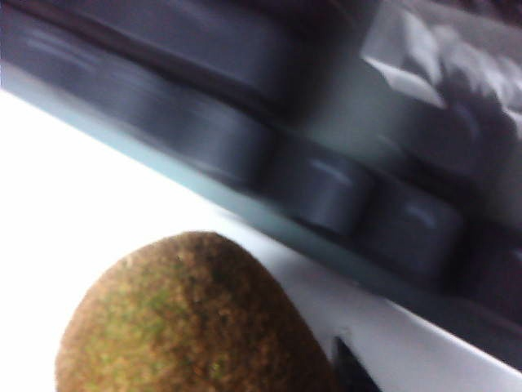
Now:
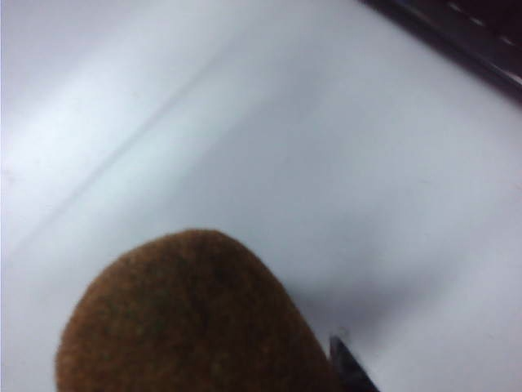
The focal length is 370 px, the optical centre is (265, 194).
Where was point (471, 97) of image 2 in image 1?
[198, 199]
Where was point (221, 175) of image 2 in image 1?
out of view
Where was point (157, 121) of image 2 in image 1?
out of view
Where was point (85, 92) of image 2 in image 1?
out of view
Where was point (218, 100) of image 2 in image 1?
out of view
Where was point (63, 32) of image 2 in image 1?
out of view
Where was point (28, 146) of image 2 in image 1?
out of view
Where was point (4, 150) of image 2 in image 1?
out of view
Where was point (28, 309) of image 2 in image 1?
out of view
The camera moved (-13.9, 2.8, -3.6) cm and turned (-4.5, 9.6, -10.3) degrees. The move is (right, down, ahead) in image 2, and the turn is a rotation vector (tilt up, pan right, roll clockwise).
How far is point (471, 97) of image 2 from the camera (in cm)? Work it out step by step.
In image 1: (198, 199)
Lens distortion: small
Corrected for the turn = (198, 199) rotated by (4.5, -9.6, 10.3) degrees = (134, 151)
Shift in x = 134 - 471 = -337 px
Pixels from centre = 134 - 265 = -131 px
Depth = (focal length * move right - pixels from centre * move ahead) / shift = (370 * (-13.9) - (-131) * (-3.6)) / (-337) = (-5143 - 471.6) / (-337) = -5614.6 / (-337) = 16.7 cm
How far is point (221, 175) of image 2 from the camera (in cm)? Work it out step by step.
In image 1: out of view, so can't triangulate
Depth by eye ≈ 17.1 cm
